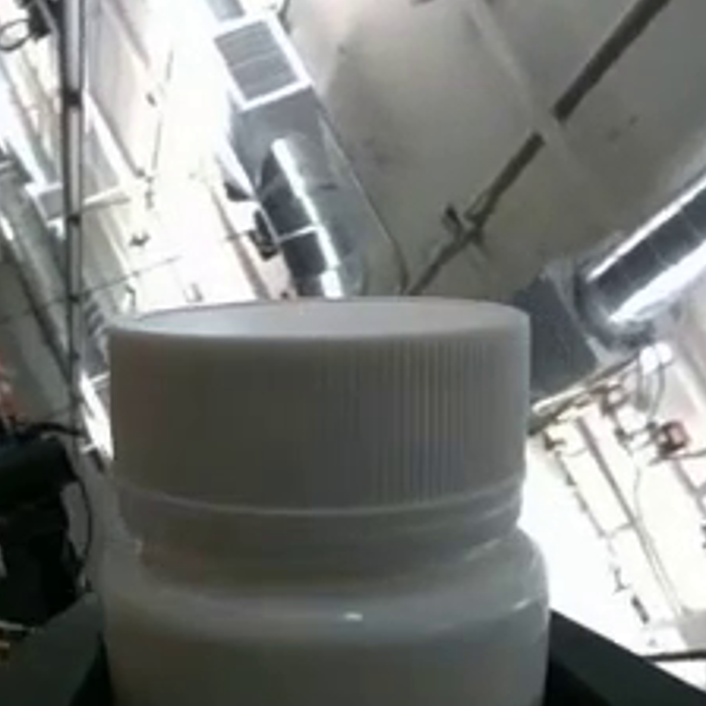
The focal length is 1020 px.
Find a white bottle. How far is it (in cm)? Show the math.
Location: (326, 584)
Endpoints: (108, 660), (543, 660)
Size in the image = 543 - 108 = 435 px
True size ≈ 3.6 cm
Depth = focal length × true size / size in the image = 1020 × 3.6 / 435 = 8.4 cm
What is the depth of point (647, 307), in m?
2.501
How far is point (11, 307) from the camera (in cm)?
553.0
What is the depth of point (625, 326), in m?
2.627
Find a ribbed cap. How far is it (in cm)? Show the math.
Location: (307, 408)
Endpoints: (115, 421), (524, 400)
Size in the image = √((524 - 115)² + (421 - 400)²) = 410 px
True size ≈ 3.3 cm
Depth = focal length × true size / size in the image = 1020 × 3.3 / 410 = 8.2 cm
